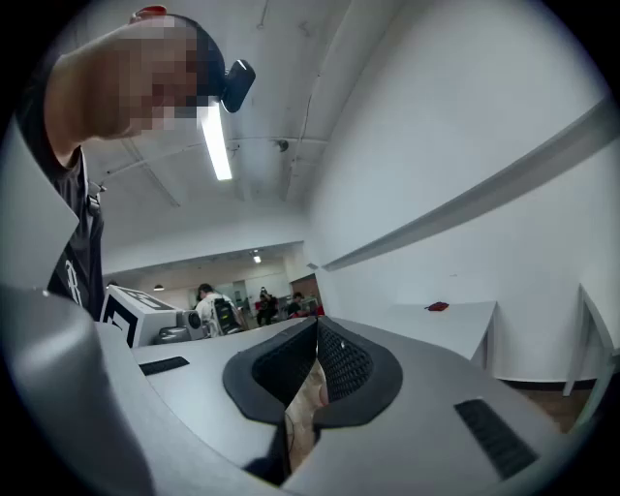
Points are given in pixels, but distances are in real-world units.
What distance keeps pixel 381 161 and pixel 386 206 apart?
37.3 cm

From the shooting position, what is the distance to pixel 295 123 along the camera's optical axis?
142.7 centimetres

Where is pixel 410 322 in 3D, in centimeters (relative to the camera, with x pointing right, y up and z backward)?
(67.9, -53.8, -83.6)

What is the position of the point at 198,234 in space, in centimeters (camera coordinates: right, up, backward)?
(-190.7, 16.0, -208.7)

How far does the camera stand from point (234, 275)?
176.87 inches

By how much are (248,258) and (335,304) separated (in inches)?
136.62

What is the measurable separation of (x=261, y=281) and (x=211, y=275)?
1768 mm

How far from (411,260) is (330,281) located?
168.1 centimetres

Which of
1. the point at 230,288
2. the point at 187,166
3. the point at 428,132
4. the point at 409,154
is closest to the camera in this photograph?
the point at 428,132

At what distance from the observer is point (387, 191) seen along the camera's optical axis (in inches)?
40.82

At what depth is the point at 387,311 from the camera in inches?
47.26

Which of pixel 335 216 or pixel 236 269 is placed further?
pixel 236 269

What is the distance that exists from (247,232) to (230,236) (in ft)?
1.00

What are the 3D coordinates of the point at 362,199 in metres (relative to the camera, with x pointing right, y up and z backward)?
(0.480, 0.432, -1.319)

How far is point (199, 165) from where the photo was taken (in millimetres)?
1608

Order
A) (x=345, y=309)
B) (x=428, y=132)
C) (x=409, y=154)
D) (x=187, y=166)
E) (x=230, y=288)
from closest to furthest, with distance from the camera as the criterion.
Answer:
(x=428, y=132), (x=409, y=154), (x=187, y=166), (x=345, y=309), (x=230, y=288)

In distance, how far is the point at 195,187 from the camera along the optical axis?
1978 mm

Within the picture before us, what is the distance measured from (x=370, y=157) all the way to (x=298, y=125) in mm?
995

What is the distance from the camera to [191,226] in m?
2.09

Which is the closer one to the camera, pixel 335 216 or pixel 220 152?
pixel 220 152

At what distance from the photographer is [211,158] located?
49.01 inches

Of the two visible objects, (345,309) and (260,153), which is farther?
(345,309)

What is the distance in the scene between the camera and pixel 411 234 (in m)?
1.03
